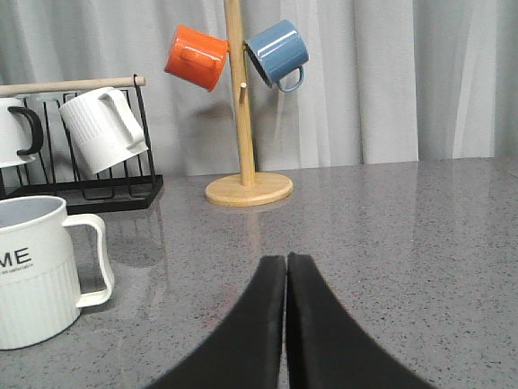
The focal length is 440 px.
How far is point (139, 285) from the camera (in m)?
0.417
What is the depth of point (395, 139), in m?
0.765
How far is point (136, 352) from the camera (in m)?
0.323
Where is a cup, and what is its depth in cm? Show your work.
Location: (42, 299)
Edges: (57, 197), (57, 333)
Span in pixels = 333 - 197 = 136 px
Actual span ≈ 11.4 cm
Distance = focal length * actual span / span in pixels = 440 * 11.4 / 136 = 36.9 cm
